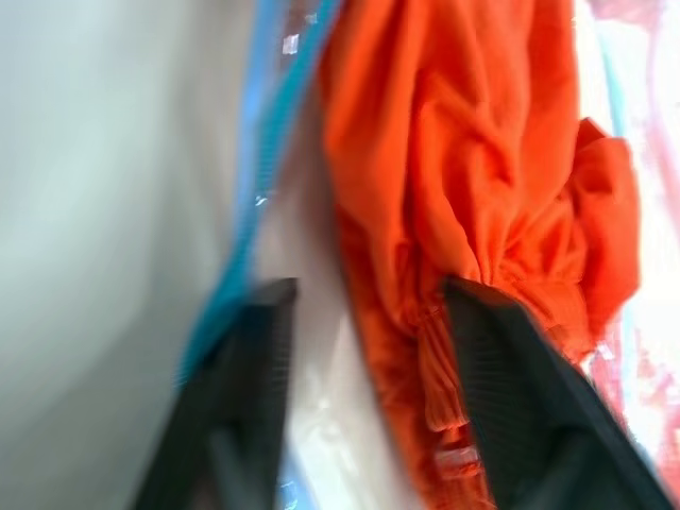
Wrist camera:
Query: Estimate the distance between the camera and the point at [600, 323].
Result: about 6 inches
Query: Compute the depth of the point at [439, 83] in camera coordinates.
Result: about 4 inches
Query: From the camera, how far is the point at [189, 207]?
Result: about 4 inches
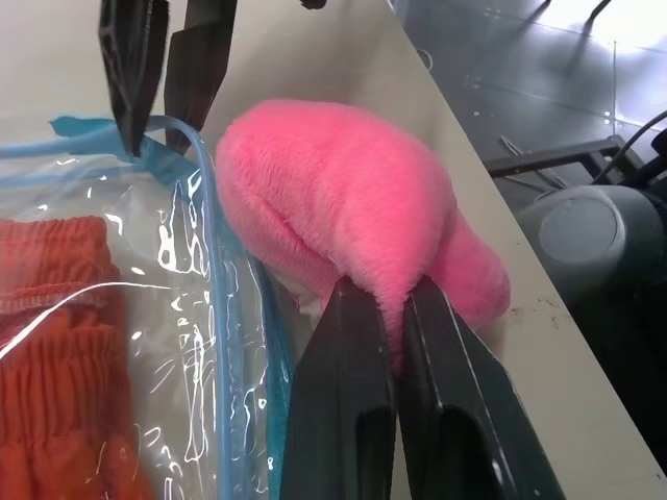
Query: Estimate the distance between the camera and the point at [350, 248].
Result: about 3 inches
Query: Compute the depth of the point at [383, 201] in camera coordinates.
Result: about 3 inches
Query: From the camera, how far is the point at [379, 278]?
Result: about 3 inches
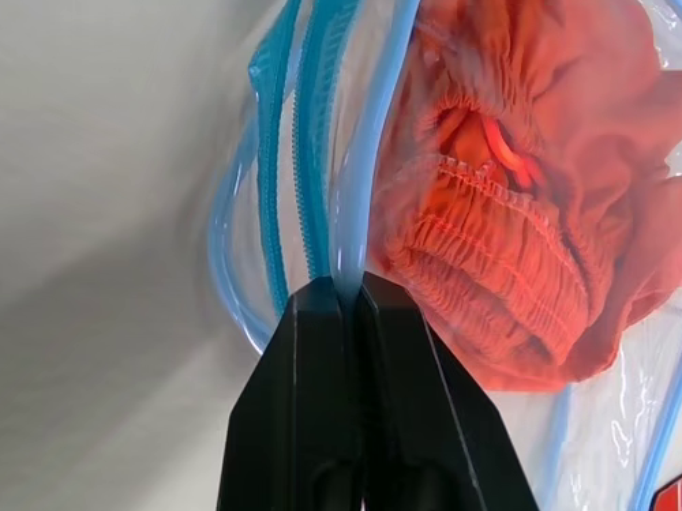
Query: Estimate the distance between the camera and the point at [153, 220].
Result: about 5 inches
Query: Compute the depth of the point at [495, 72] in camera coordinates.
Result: about 6 inches
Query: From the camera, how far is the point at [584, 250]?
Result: about 7 inches
